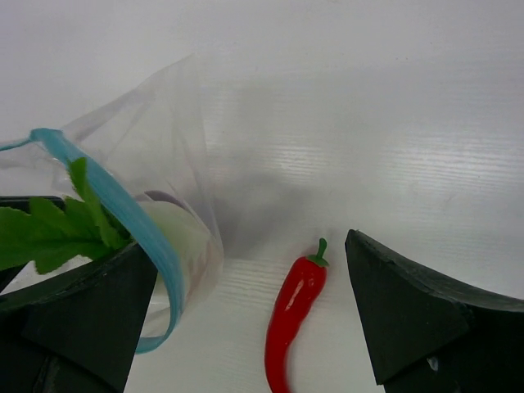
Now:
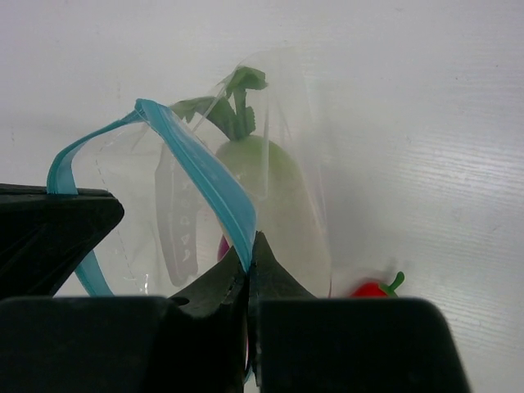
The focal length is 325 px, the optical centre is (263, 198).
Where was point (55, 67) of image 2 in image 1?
[21, 93]
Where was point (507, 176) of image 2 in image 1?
[454, 146]
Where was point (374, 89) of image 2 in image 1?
[322, 78]
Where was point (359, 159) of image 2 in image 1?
[316, 146]
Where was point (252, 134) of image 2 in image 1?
moved
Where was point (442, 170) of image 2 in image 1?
[395, 147]
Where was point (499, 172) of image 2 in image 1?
[447, 142]
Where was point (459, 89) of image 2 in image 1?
[400, 69]
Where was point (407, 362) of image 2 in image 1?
on the gripper
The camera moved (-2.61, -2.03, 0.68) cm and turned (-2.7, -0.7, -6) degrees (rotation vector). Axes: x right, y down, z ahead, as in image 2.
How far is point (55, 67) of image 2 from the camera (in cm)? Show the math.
In image 1: (21, 93)
Lens distortion: small
Corrected for the turn = (21, 93) rotated by (2.7, 0.7, 6) degrees = (36, 52)
Shift in x = 36 − 55 = -19 px
Pixels from centre = 36 − 263 = -227 px
Depth = (focal length × move right − pixels from centre × move ahead) / shift = (325 × (-2.61) − (-227) × 0.68) / (-19) = (-848.25 − (-154.36)) / (-19) = -693.89 / (-19) = 36.5 cm
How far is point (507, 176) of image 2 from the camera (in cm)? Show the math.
In image 1: (454, 146)
Lens distortion: small
Corrected for the turn = (454, 146) rotated by (2.7, 0.7, 6) degrees = (466, 151)
Shift in x = 466 − 507 = -41 px
Pixels from centre = 466 − 263 = 203 px
Depth = (focal length × move right − pixels from centre × move ahead) / shift = (325 × (-2.61) − 203 × 0.68) / (-41) = (-848.25 − 138.04) / (-41) = -986.29 / (-41) = 24.1 cm
